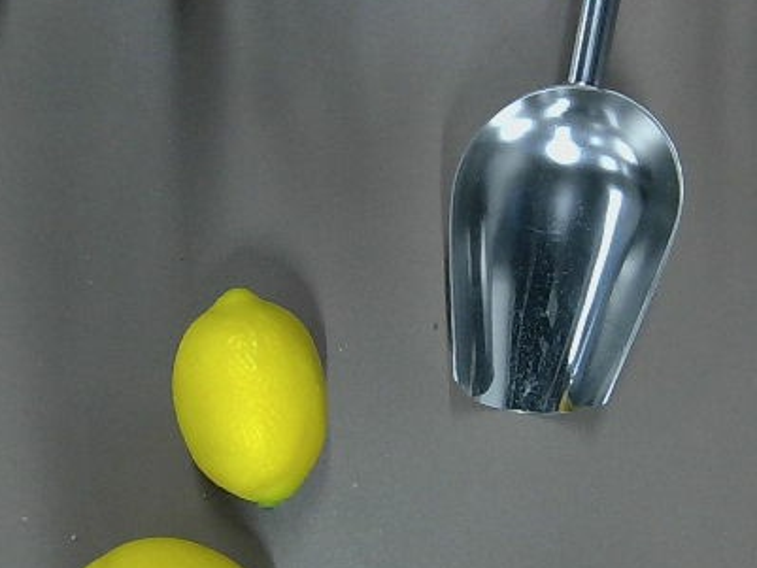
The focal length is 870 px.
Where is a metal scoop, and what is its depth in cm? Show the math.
Position in the image: (565, 200)
Edges: (504, 109), (677, 167)
Apparent size = √((677 − 504)² + (167 − 109)²) = 182 px
Actual size ≈ 7.7 cm
Depth = focal length × actual size / apparent size = 870 × 7.7 / 182 = 36.8 cm
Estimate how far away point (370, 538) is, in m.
0.411
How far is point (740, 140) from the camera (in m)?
0.406
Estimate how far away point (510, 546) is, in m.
0.412
